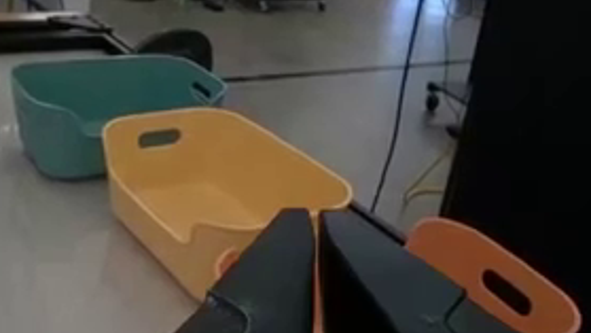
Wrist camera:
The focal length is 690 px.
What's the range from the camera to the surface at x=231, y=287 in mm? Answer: 77
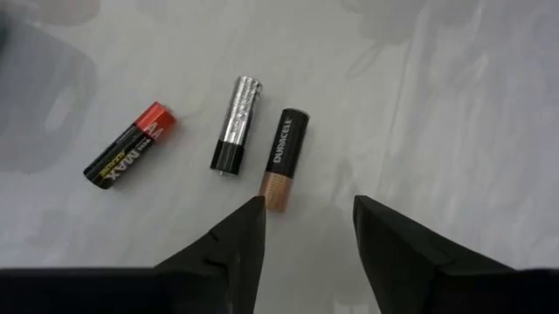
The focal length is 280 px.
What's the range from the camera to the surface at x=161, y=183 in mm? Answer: 143
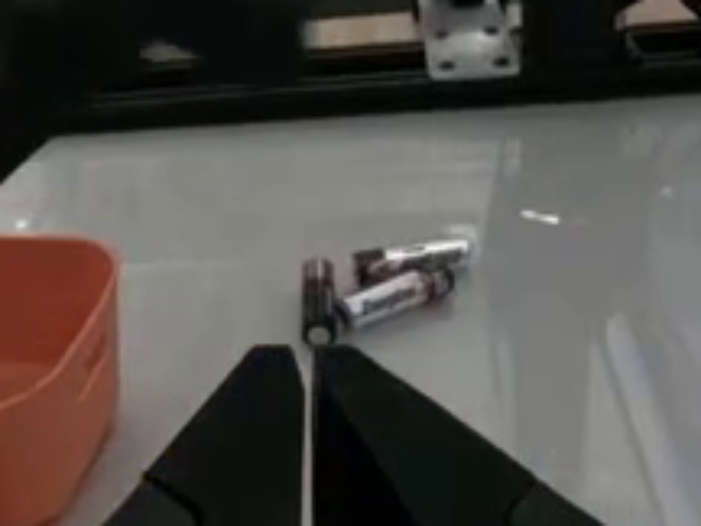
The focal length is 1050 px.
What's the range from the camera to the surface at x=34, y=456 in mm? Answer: 326
